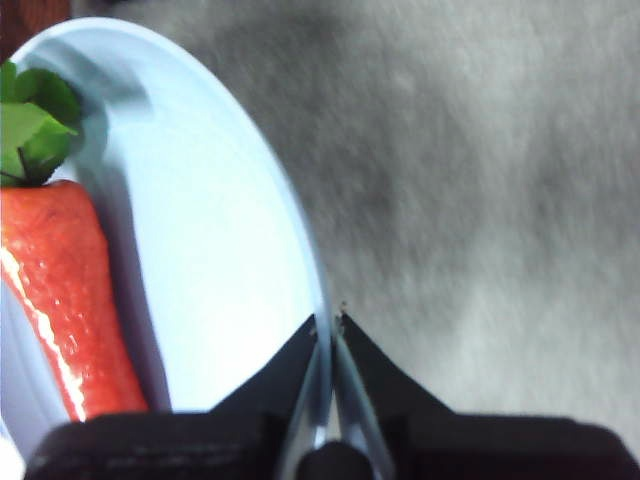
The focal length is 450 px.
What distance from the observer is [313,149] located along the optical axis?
20.4cm

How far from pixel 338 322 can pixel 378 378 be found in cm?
3.1

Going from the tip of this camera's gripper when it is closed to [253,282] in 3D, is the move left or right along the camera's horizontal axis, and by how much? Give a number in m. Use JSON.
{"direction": "left", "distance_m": 0.027}

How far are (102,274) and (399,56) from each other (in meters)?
0.148

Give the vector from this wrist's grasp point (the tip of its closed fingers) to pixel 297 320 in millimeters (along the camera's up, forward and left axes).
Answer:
(3, 22, 11)

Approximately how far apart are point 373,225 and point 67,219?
121mm

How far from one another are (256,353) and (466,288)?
8.3cm

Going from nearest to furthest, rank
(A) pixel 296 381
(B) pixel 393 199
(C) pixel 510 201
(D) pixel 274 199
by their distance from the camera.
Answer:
1. (A) pixel 296 381
2. (D) pixel 274 199
3. (C) pixel 510 201
4. (B) pixel 393 199

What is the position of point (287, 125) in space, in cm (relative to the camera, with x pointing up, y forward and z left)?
(5.3, 21.0, 1.9)

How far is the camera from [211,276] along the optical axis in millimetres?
166

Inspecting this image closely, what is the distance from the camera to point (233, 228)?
15.6cm

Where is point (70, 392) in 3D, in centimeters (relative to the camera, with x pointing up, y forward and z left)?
(-5.9, 17.2, 9.8)

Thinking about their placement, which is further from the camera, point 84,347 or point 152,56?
point 84,347

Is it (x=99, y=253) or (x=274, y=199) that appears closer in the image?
(x=274, y=199)

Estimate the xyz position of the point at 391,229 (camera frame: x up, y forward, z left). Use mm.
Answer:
(4, 188, -27)

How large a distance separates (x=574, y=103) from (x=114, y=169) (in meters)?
0.172

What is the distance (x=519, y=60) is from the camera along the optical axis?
16.1cm

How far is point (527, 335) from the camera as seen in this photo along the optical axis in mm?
165

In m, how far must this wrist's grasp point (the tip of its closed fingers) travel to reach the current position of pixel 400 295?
0.071

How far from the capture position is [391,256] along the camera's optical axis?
7.43 inches

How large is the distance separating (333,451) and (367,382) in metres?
0.021

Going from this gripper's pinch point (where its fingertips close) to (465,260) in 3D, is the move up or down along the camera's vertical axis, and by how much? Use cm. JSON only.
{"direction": "up", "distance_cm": 2.1}

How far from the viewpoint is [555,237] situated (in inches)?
6.24

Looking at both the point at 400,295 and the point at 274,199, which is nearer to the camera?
the point at 274,199

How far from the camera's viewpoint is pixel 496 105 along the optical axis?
166 millimetres

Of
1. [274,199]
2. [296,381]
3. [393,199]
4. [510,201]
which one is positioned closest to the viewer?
[296,381]

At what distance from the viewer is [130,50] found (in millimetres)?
147
